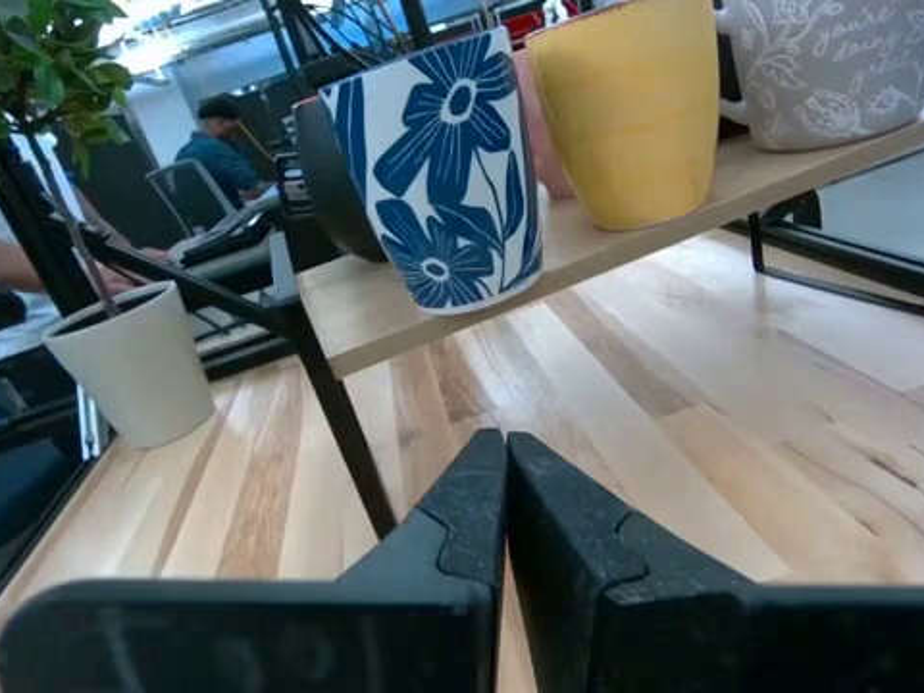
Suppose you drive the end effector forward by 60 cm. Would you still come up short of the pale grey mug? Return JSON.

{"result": false}

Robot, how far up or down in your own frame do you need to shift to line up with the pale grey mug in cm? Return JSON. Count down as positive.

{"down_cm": -7.9}

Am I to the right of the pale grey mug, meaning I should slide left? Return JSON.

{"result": false}

